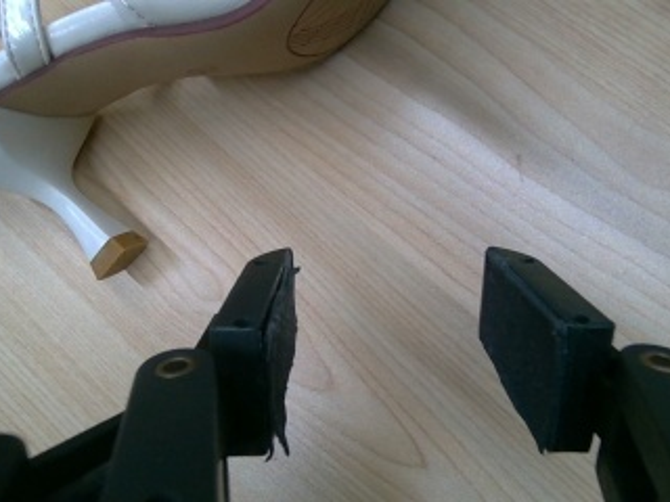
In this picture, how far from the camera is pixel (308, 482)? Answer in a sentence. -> From the lens, pixel (308, 482) is about 0.154 m away.
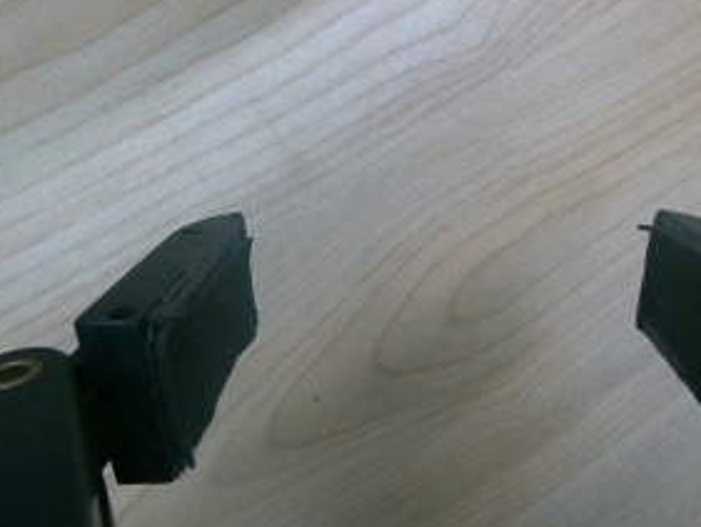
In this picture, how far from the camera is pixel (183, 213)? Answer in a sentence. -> From the lens, pixel (183, 213) is about 0.139 m away.
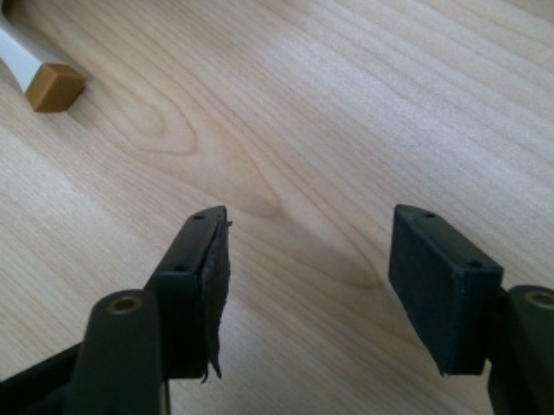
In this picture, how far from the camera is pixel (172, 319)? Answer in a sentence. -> From the lens, pixel (172, 319) is about 0.070 m away.
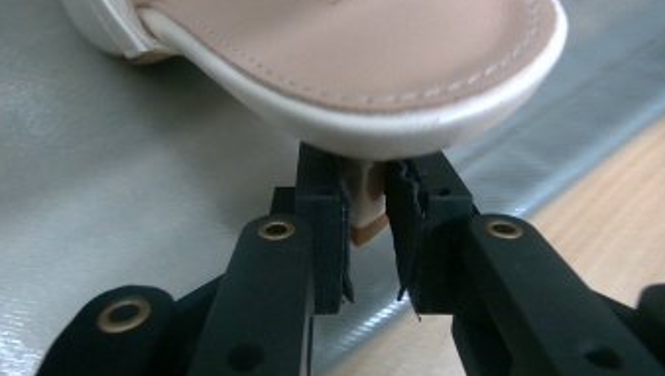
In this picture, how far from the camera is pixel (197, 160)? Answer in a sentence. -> From the lens, pixel (197, 160) is about 0.151 m away.
